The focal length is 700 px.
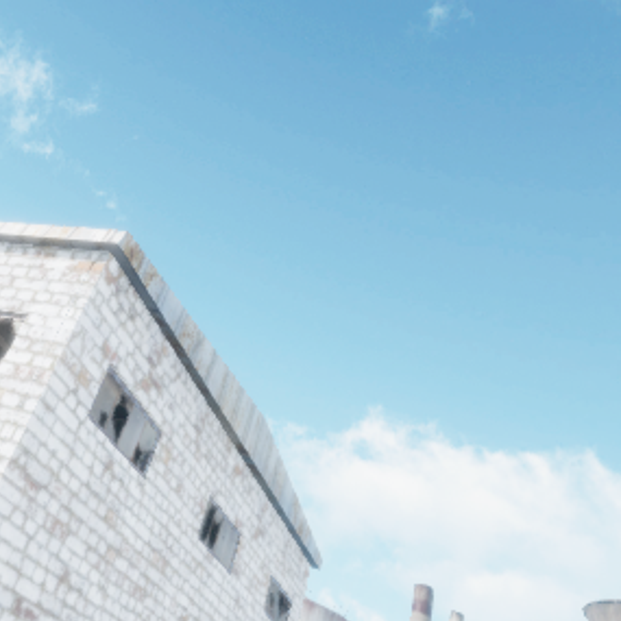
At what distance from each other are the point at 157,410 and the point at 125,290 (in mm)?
3114

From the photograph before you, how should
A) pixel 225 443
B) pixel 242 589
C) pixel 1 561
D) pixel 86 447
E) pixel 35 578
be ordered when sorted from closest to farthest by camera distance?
pixel 1 561 → pixel 35 578 → pixel 86 447 → pixel 225 443 → pixel 242 589

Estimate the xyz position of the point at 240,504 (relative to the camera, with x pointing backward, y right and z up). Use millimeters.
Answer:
(-20468, -2122, -5229)

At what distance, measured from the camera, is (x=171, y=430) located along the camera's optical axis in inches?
625

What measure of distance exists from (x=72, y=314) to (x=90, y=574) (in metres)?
4.89

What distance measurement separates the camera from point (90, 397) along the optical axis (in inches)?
495

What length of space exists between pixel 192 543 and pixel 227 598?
10.9 feet

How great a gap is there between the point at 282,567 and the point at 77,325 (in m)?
15.2

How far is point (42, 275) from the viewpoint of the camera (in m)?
12.6

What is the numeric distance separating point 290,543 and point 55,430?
15.1m

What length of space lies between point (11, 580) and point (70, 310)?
4316mm

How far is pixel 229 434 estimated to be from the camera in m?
19.0

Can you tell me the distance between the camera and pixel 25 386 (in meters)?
11.3

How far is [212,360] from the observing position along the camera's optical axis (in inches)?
666

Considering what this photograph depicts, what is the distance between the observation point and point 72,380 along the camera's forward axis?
472 inches

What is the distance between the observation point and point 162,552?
52.8 feet

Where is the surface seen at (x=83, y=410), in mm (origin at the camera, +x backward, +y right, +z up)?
(-12429, -4099, -1803)

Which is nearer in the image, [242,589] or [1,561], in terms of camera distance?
[1,561]

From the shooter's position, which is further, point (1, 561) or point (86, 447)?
point (86, 447)

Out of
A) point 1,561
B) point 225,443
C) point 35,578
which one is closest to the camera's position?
point 1,561

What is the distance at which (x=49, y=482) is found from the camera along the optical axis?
460 inches

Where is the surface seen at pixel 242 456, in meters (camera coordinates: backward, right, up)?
(-20.14, -2.03, -3.90)
